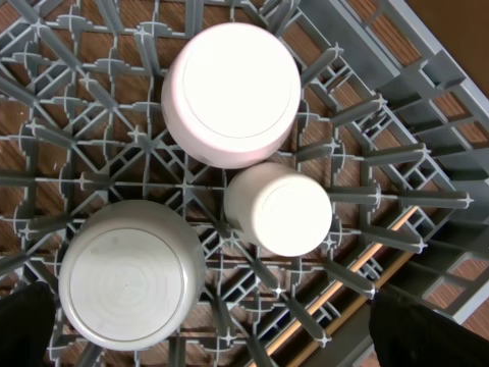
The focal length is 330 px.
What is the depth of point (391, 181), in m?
0.346
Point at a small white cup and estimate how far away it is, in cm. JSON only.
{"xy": [277, 203], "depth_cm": 22.4}
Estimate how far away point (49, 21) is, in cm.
31.7
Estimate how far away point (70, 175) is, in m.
0.311
